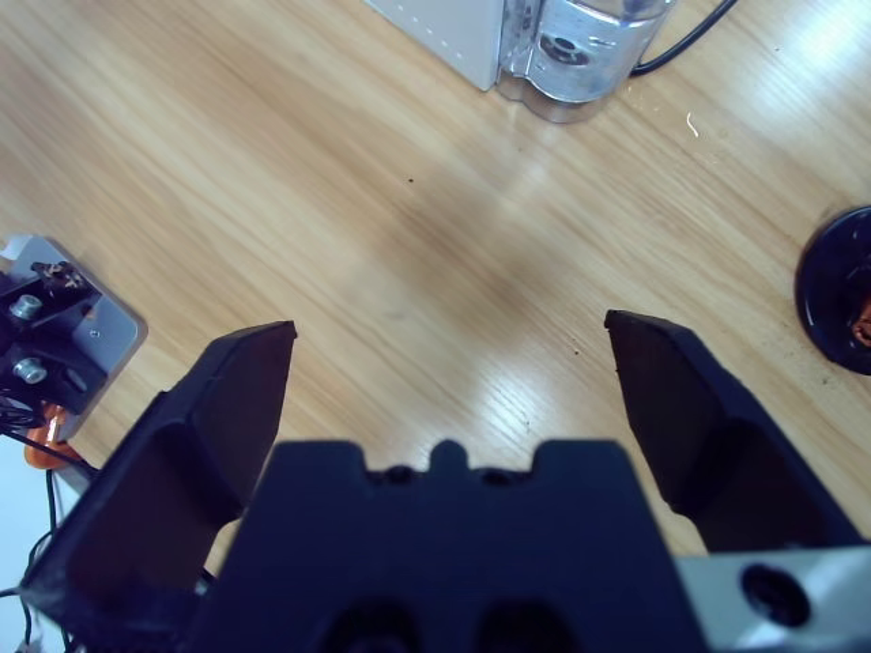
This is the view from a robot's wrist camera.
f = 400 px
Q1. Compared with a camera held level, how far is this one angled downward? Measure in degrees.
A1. 85°

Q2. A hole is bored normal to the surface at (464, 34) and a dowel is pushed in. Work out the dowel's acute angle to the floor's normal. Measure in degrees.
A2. 90°

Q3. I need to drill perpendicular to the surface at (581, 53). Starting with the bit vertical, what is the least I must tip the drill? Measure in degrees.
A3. 89°

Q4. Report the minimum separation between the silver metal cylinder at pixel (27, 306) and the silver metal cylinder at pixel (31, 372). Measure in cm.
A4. 2.4 cm

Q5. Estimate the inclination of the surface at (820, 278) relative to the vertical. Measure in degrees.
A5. 81°

